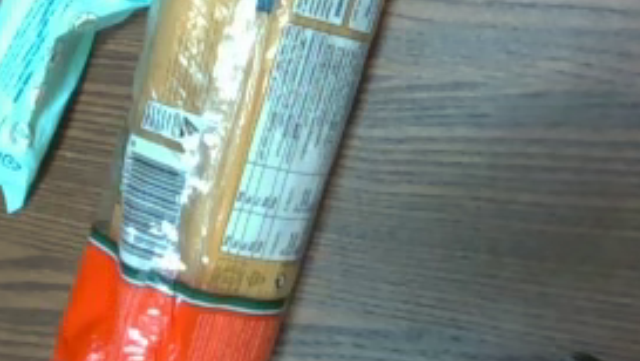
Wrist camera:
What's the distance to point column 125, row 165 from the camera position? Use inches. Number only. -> 10.4
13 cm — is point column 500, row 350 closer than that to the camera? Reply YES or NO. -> NO
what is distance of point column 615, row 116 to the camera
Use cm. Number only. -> 26.8
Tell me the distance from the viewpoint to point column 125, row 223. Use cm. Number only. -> 26.3
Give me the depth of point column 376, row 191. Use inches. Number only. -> 11.4
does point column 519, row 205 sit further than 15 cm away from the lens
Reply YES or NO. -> YES
